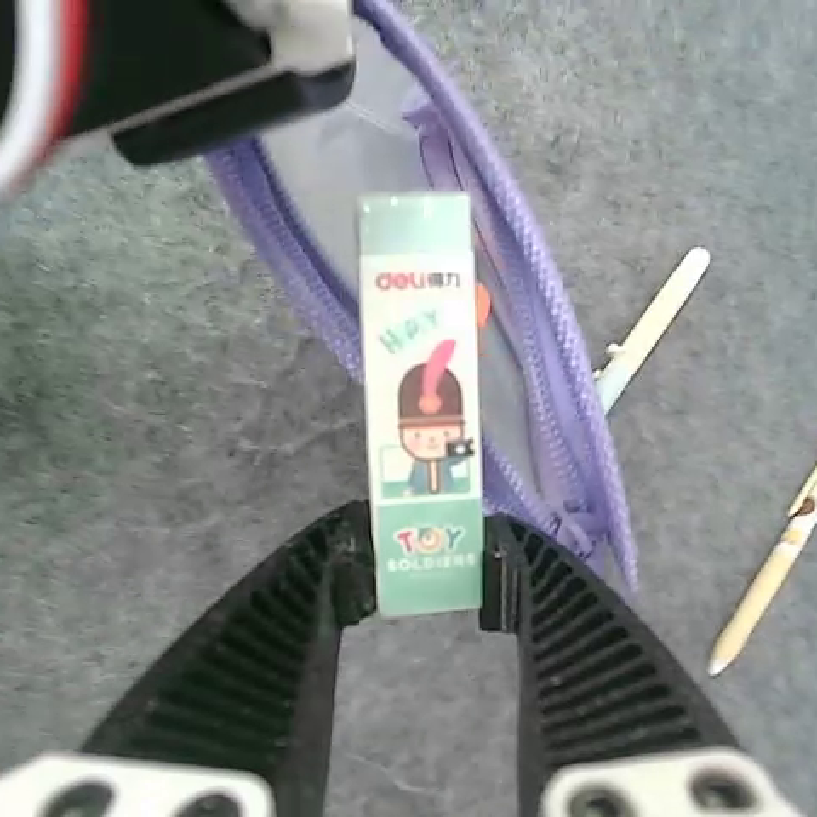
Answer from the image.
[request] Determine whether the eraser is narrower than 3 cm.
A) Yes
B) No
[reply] A
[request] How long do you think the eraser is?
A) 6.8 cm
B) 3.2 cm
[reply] A
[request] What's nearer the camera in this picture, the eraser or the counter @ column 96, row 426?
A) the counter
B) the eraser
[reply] B
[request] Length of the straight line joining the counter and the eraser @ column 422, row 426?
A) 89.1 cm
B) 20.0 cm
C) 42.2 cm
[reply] B
